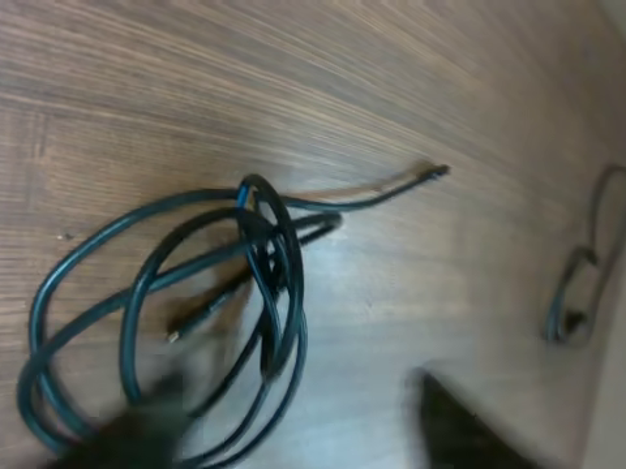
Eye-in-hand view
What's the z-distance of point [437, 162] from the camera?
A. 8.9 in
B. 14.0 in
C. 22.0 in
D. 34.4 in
B.
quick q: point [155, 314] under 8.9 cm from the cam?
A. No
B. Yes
A.
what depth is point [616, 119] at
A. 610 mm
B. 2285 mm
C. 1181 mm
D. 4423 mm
A.
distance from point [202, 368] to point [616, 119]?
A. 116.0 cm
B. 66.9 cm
B.
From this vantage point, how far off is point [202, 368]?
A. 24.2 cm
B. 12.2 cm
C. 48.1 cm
A.
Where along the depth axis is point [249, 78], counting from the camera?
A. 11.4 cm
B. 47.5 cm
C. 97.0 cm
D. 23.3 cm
D.
